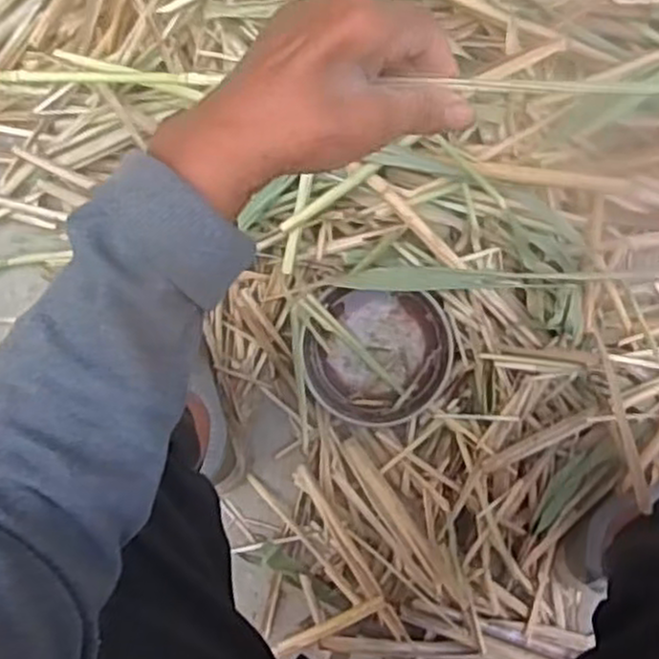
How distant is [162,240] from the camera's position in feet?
1.06

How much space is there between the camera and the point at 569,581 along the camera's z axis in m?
0.86

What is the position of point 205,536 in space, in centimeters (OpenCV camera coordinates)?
(-8.8, 14.7, 53.1)

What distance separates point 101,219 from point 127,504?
138 mm

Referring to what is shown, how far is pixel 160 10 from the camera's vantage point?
0.74 meters

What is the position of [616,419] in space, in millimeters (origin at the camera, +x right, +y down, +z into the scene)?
(290, 91, 739)

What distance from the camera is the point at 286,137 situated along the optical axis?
13.17 inches

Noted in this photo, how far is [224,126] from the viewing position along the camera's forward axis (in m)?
0.33

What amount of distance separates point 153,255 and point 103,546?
0.483 feet

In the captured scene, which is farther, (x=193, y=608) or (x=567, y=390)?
(x=567, y=390)

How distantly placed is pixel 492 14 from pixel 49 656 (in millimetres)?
632

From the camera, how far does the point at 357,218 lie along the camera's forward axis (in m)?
0.80

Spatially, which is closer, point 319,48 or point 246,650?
point 319,48

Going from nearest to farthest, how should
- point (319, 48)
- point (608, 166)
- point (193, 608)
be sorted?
point (319, 48)
point (193, 608)
point (608, 166)

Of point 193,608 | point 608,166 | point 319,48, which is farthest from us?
point 608,166

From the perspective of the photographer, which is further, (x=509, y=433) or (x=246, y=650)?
(x=509, y=433)

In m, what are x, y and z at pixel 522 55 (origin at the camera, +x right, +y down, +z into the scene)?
(0.178, -0.251, 0.687)

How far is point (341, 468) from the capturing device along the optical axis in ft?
2.81

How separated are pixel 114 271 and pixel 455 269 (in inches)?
19.49

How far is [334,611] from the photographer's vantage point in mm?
858

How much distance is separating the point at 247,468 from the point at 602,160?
52.6 cm

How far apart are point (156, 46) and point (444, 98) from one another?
491mm

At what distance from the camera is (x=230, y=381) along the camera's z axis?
89.1cm
